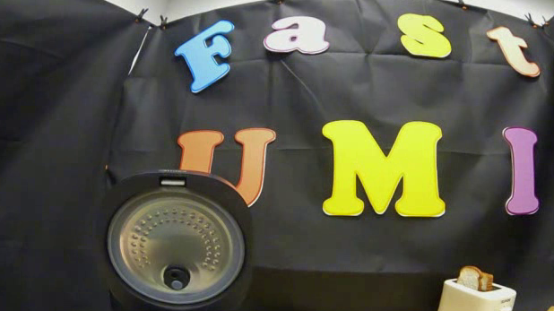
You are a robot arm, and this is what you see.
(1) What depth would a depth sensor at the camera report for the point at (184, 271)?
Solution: 325 mm
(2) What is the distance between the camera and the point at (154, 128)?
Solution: 876 mm
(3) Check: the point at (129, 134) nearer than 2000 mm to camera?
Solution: yes
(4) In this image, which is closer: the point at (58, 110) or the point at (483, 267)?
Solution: the point at (483, 267)
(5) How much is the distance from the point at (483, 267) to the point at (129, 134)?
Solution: 1154 mm
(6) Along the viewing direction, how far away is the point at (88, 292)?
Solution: 634 mm
